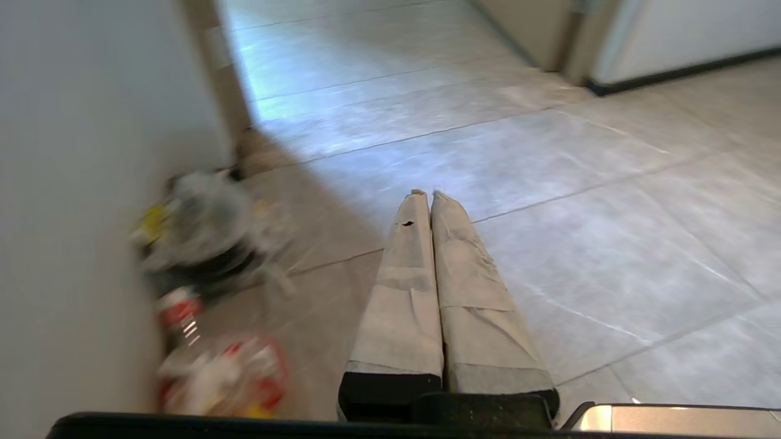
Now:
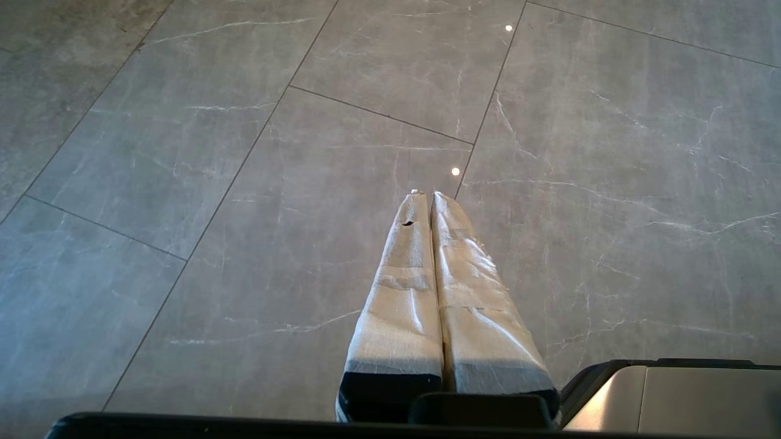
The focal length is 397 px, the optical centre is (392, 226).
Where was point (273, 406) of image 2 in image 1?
out of view
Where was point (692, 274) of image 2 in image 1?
[733, 370]
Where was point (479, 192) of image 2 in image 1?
[527, 282]
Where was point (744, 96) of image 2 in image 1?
[750, 226]
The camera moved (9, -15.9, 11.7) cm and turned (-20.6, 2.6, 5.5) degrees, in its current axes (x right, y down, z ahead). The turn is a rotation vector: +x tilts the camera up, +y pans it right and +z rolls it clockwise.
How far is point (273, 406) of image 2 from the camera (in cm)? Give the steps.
Same point in image 1: out of view, so can't triangulate
Depth ≈ 64.2 cm
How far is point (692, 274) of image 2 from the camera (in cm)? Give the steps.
Same point in image 1: (733, 370)
Lens distortion: small
Corrected for the turn = (733, 370) rotated by (20.6, -2.6, -5.5) degrees = (693, 190)
Shift in y = 190 - 274 = -84 px
Pixels from centre = 190 - 226 = -36 px
Depth = (focal length * move down - pixels from centre * move ahead) / shift = (397 * (-15.9) - (-36) * 11.7) / (-84) = (-6312.3 - (-421.2)) / (-84) = -5891.1 / (-84) = 70.1 cm
